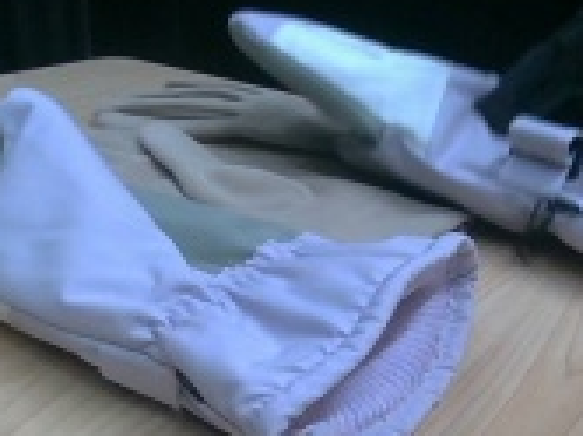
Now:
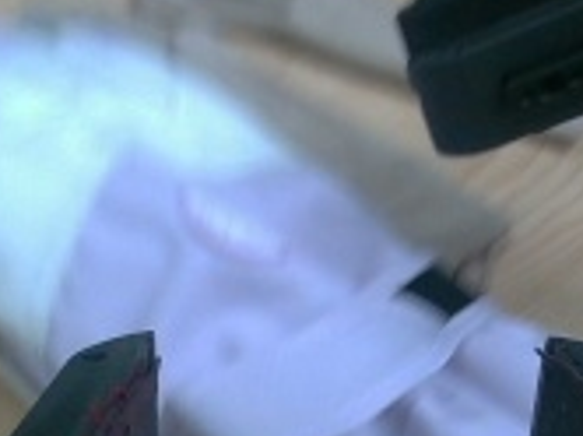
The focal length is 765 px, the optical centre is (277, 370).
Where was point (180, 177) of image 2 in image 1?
moved
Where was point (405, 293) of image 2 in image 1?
moved
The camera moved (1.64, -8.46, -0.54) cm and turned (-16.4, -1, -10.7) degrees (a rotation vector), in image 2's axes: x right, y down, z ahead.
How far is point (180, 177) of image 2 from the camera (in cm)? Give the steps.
Match in image 1: it moved, so can't triangulate
Estimated depth ~ 19.1 cm
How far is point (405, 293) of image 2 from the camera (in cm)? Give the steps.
Match in image 1: it moved, so can't triangulate
Estimated depth ~ 18.5 cm
